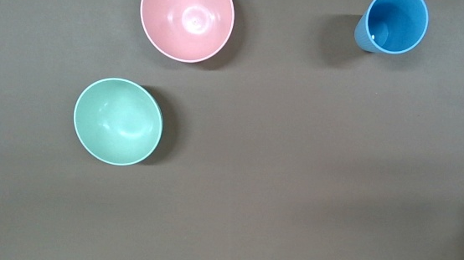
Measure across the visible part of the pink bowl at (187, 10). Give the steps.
Actual size ≈ 13.4 cm
Edge pixels: (141, 12), (234, 12)
Apparent size = 234 - 141 = 93 px
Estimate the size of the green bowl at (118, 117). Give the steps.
Actual size ≈ 13.3 cm
Edge pixels: (77, 101), (158, 141)
Apparent size = √((158 - 77)² + (141 - 101)²) = 90 px
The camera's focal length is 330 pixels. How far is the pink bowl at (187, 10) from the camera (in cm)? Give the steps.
Distance from the camera = focal length × actual size / apparent size = 330 × 13.4 / 93 = 47.5 cm
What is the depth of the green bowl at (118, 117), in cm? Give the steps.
Distance from the camera = focal length × actual size / apparent size = 330 × 13.3 / 90 = 48.8 cm
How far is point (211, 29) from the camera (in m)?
0.511
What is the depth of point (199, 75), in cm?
53.5
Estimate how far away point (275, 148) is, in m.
0.562
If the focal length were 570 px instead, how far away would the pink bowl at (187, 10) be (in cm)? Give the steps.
Distance from the camera = focal length × actual size / apparent size = 570 × 13.4 / 93 = 82.1 cm
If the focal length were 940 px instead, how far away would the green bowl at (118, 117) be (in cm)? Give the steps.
Distance from the camera = focal length × actual size / apparent size = 940 × 13.3 / 90 = 138.9 cm
